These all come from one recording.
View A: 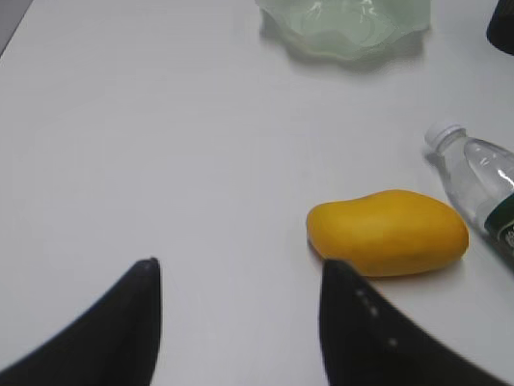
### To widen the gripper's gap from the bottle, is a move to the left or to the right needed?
left

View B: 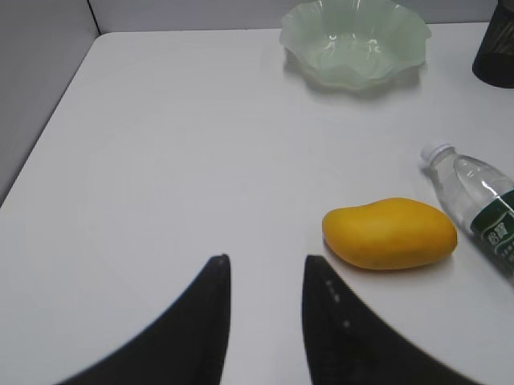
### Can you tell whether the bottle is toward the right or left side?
right

